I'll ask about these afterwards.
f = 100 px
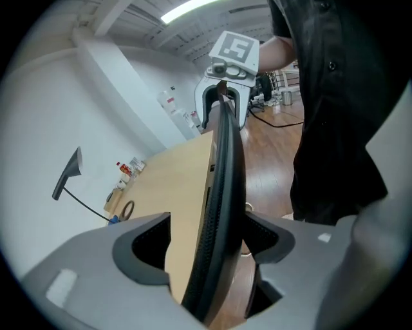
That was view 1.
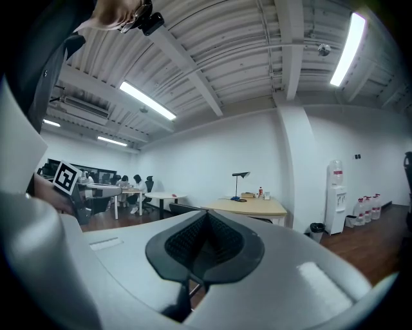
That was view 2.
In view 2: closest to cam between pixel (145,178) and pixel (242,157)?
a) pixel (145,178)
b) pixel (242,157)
b

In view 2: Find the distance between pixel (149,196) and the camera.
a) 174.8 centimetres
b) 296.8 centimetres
a

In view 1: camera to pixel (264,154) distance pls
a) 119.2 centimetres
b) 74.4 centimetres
a

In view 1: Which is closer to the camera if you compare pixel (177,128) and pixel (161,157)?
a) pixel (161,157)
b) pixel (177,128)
a

